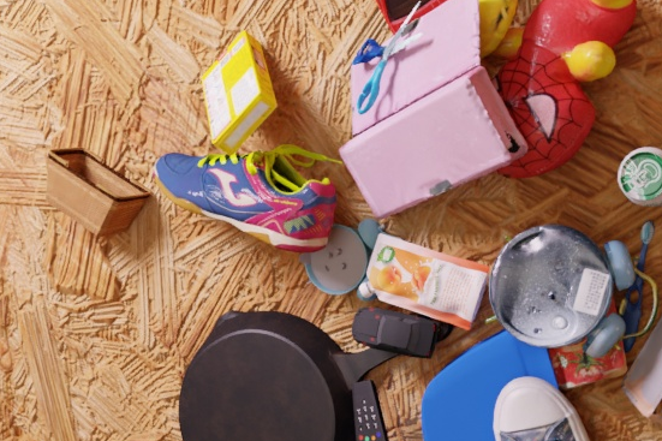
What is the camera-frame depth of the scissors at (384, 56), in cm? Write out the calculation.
Edges: (419, 1), (358, 114)
Actual size parallel to the image plane ≈ 12.7 cm
Size in the image = √((419 − 358)² + (114 − 1)²) = 128 px
Focal length ≈ 1100 px
Distance = focal length × actual size ÷ size in the image = 1100 × 12.7 ÷ 128 = 109.1 cm
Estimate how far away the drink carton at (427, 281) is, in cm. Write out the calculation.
Edges: (368, 262), (482, 300)
Actual size parallel to the image plane ≈ 12.3 cm
Size in the image = √((482 − 368)² + (300 − 262)²) = 120 px
Distance = focal length × actual size ÷ size in the image = 1100 × 12.3 ÷ 120 = 112.8 cm
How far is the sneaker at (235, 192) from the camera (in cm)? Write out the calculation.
Edges: (155, 162), (335, 216)
Actual size parallel to the image plane ≈ 20.0 cm
Size in the image = √((335 − 155)² + (216 − 162)²) = 188 px
Distance = focal length × actual size ÷ size in the image = 1100 × 20.0 ÷ 188 = 117.0 cm
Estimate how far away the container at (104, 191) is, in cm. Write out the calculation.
Edges: (47, 153), (138, 213)
Actual size parallel to the image plane ≈ 12.5 cm
Size in the image = √((138 − 47)² + (213 − 153)²) = 109 px
Distance = focal length × actual size ÷ size in the image = 1100 × 12.5 ÷ 109 = 126.1 cm
